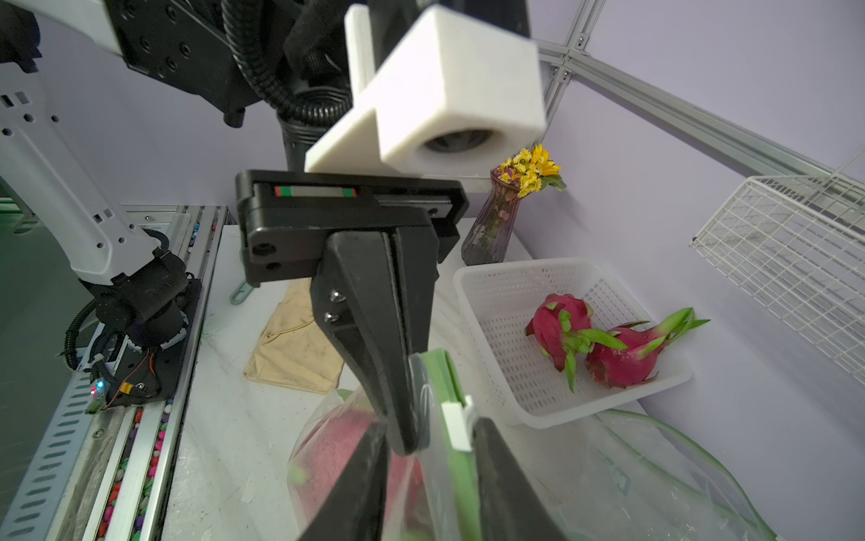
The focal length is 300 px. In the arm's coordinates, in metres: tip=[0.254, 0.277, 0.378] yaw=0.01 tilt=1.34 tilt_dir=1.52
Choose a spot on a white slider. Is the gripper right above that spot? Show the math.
White slider: at (455, 424)
Going straight down, the gripper lands at: (429, 438)
Offset right in the image ≈ 0.006 m
Offset up in the image ≈ 0.001 m
Image right, in the arm's axes = (cos(yaw), sin(yaw)) = (cos(0.01), sin(0.01)) = (1.000, 0.010)
Image up, in the arm's axes = (-sin(yaw), cos(yaw)) = (-0.010, 1.000)
Move = offset right × image right + offset up × image up = 0.006 × (1.000, 0.010) + 0.001 × (-0.010, 1.000) = (0.006, 0.001) m
Target = tip + move = (0.254, 0.277) + (0.006, 0.001) = (0.260, 0.278) m
Length of the move = √(0.006² + 0.001²) = 0.006 m
Lined up (within 0.02 m)? 0.006 < 0.02, so yes
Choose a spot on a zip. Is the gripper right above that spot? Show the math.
Zip: at (443, 374)
Going straight down, the gripper lands at: (429, 438)
Offset right in the image ≈ 0.002 m
Offset up in the image ≈ 0.016 m
Image right, in the arm's axes = (cos(yaw), sin(yaw)) = (cos(0.01), sin(0.01)) = (1.000, 0.010)
Image up, in the arm's axes = (-sin(yaw), cos(yaw)) = (-0.010, 1.000)
Move = offset right × image right + offset up × image up = 0.002 × (1.000, 0.010) + 0.016 × (-0.010, 1.000) = (0.002, 0.016) m
Target = tip + move = (0.254, 0.277) + (0.002, 0.016) = (0.256, 0.293) m
Length of the move = √(0.002² + 0.016²) = 0.016 m
Lined up (within 0.02 m)? 0.016 < 0.02, so yes
